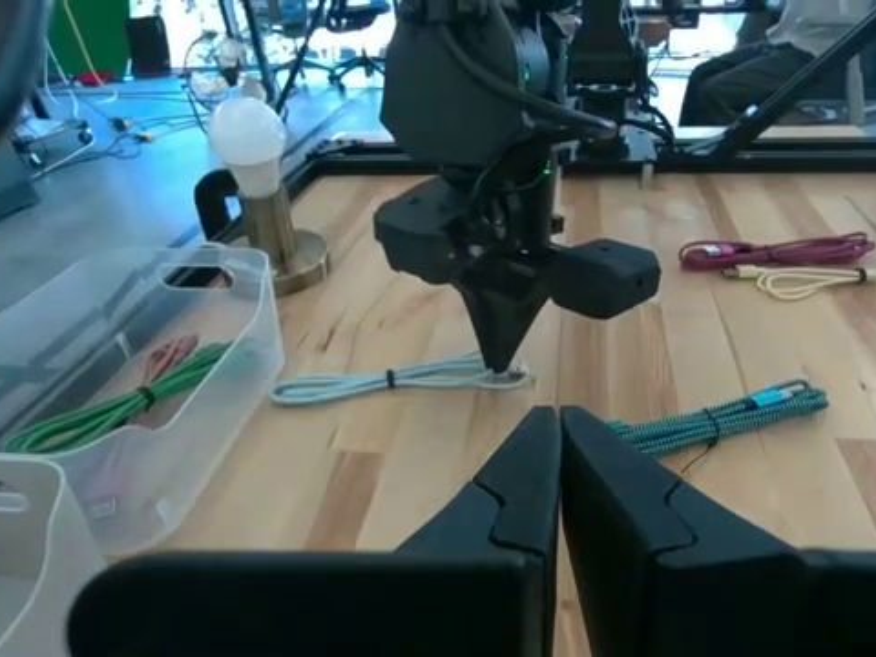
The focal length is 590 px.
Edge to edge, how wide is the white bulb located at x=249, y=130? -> 5.3 cm
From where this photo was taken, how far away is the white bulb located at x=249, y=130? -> 46.0 cm
